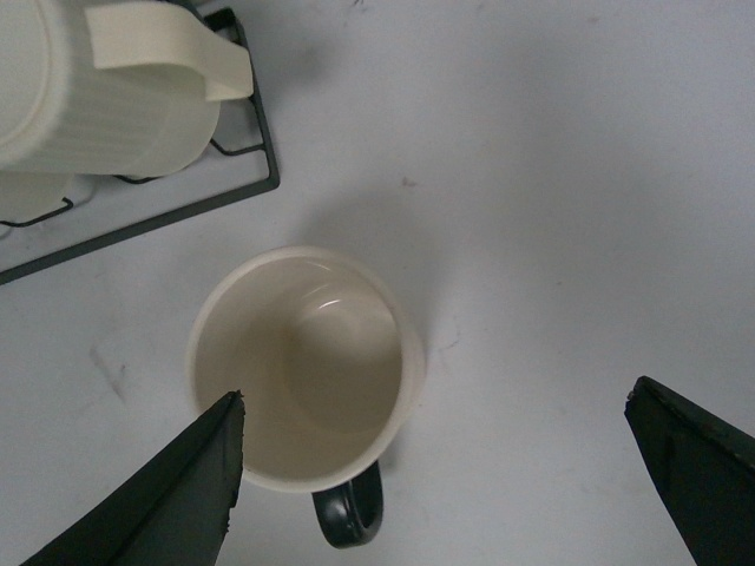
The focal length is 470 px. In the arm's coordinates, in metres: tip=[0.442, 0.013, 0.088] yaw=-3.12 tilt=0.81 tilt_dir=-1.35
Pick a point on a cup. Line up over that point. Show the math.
Cup: pixel (304, 364)
Where the gripper would land: (448, 406)
Gap right in the picture ~ -0.081 m
Gap up in the picture ~ 0.022 m
Picture right, in the arm's axes = (cos(yaw), sin(yaw)) = (cos(-3.12), sin(-3.12)) = (-1.000, -0.022)
Picture up, in the arm's axes = (-sin(yaw), cos(yaw)) = (0.022, -1.000)
Move = gap right * picture right + gap up * picture up = -0.081 * (-1.000, -0.022) + 0.022 * (0.022, -1.000) = (0.081, -0.020) m
Target = tip + move = (0.442, 0.013) + (0.081, -0.020) = (0.523, -0.007) m
Distance to move = sqrt(0.081**2 + (-0.020)**2) = 0.083 m
Already lined up (within 0.02 m)? 0.083 >= 0.02, so no
